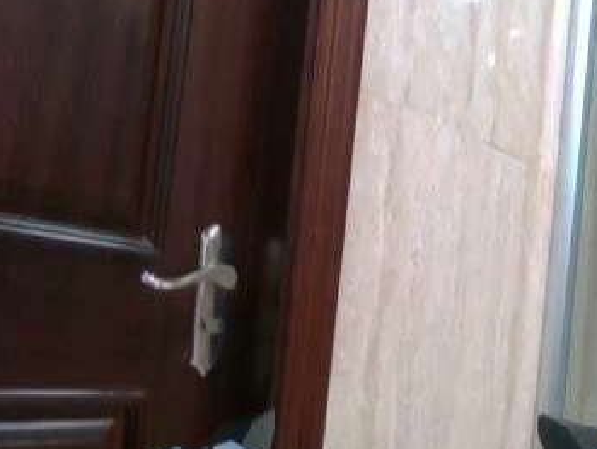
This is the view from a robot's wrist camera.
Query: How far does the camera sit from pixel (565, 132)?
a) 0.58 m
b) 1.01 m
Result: b
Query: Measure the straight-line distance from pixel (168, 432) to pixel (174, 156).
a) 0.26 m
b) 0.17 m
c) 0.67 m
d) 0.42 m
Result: a
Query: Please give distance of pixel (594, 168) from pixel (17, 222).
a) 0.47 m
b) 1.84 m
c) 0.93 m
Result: c
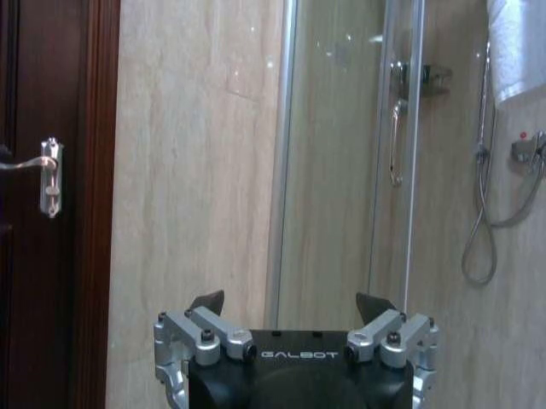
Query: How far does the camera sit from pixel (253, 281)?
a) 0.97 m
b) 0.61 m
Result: a
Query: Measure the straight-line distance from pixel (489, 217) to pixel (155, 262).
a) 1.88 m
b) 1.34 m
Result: b
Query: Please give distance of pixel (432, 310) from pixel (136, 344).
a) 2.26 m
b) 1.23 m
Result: b
